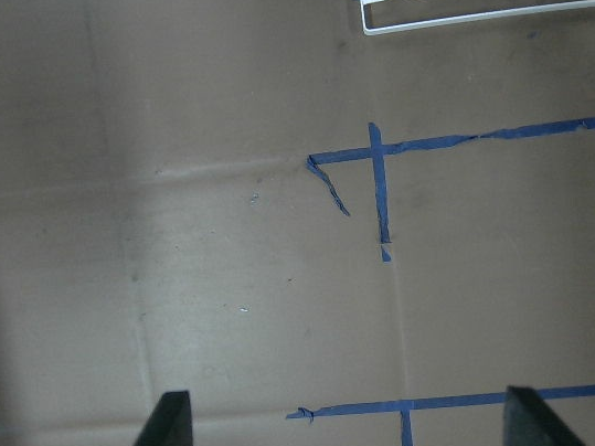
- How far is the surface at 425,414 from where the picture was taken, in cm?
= 48.0
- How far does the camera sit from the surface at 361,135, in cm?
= 46.1
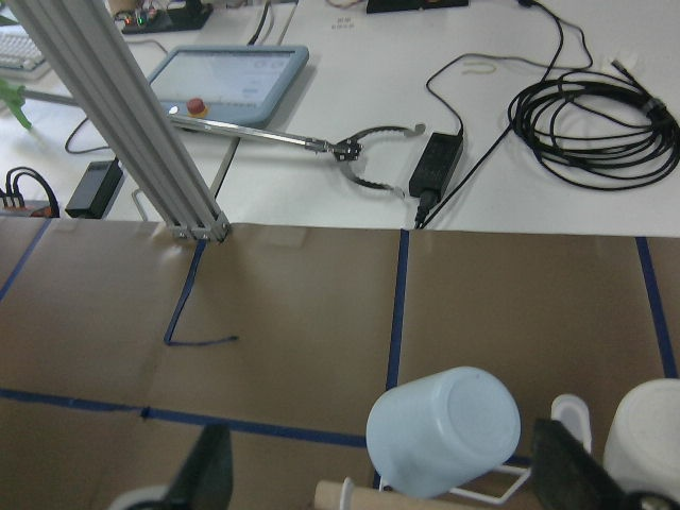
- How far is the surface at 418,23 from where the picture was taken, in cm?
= 91.9
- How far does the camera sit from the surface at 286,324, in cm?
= 50.9
